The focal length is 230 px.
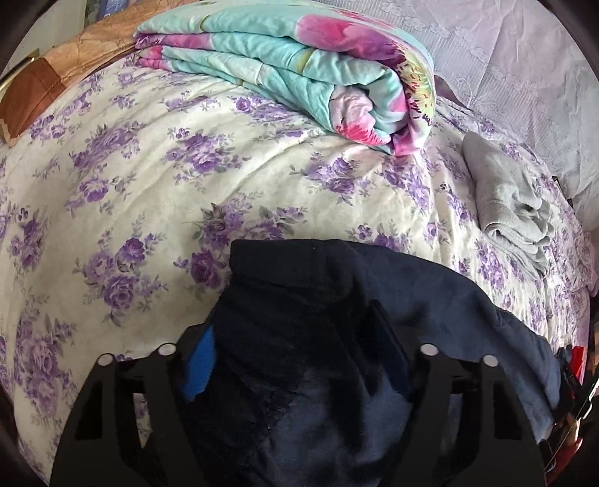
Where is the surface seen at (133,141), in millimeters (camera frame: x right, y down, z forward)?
(-127, -81, 131)

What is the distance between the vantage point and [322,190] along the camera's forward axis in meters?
0.156

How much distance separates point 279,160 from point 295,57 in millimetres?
121

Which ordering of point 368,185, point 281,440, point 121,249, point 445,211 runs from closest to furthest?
1. point 281,440
2. point 121,249
3. point 368,185
4. point 445,211

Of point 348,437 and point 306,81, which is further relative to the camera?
point 306,81

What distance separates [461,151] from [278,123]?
0.342 m

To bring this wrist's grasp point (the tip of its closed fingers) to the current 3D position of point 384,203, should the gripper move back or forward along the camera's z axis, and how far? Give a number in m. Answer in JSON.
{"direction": "forward", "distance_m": 0.034}

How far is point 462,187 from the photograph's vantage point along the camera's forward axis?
0.254 m

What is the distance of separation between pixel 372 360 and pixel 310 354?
3.1 cm

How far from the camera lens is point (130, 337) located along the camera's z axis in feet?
0.290

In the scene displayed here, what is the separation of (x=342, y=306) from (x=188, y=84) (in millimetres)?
262

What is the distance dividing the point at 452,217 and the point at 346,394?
8.23 inches

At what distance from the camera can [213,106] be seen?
17.2 centimetres

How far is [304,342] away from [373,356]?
0.034m

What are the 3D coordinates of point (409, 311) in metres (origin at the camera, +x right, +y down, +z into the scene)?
(0.064, 0.037, 0.118)

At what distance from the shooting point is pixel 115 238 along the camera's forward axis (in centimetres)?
10.6

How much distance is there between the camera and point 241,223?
13.3 centimetres

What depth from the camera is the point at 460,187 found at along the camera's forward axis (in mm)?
249

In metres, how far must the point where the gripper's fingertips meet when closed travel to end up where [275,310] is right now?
0.022

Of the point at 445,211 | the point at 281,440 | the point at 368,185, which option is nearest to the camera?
the point at 281,440

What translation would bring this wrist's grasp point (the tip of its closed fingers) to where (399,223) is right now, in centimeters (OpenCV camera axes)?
(7.6, -5.1, 2.9)

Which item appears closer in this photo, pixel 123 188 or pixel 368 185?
pixel 123 188

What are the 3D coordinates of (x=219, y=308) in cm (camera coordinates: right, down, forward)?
(-4.0, 3.2, 11.2)

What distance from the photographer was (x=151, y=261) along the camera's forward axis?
0.110m

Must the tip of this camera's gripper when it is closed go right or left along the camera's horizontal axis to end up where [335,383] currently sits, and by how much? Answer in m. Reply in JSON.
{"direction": "right", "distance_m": 0.018}

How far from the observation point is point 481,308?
13.0 centimetres

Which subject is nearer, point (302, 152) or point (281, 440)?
point (281, 440)
